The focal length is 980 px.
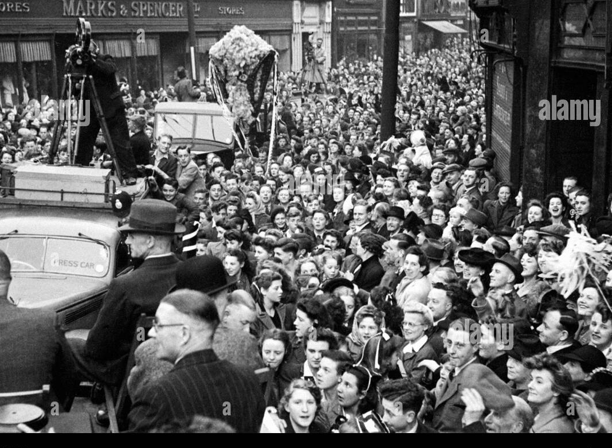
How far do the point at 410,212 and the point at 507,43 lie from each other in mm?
5688

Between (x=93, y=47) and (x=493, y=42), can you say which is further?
(x=493, y=42)

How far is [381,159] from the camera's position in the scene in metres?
15.4

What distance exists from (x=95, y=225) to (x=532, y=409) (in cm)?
480

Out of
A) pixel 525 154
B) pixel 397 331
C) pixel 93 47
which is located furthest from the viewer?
pixel 525 154

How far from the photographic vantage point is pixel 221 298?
19.4 ft

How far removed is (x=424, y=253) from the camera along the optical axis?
854 cm

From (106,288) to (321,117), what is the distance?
16.2 meters

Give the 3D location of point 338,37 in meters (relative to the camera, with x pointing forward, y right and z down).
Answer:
(46.42, 1.54, -8.84)

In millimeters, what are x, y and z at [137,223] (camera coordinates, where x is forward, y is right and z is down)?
(6415, -1099, -4)

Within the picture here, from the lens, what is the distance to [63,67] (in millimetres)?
27877

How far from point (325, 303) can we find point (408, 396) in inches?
76.4

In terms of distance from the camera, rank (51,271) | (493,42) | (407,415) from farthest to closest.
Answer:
(493,42) > (51,271) > (407,415)

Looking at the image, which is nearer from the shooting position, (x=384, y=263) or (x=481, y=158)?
(x=384, y=263)

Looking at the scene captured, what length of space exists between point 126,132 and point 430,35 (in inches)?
1765

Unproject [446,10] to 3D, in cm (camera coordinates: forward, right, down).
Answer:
(5455, 782, -1194)

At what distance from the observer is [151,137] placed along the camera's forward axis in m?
19.3

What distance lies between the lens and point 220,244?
10.2 m

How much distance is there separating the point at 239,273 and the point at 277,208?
9.93 feet

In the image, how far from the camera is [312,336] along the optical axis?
6525mm

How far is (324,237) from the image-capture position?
35.4 ft

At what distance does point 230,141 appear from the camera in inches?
770

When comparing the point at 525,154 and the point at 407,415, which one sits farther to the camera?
the point at 525,154
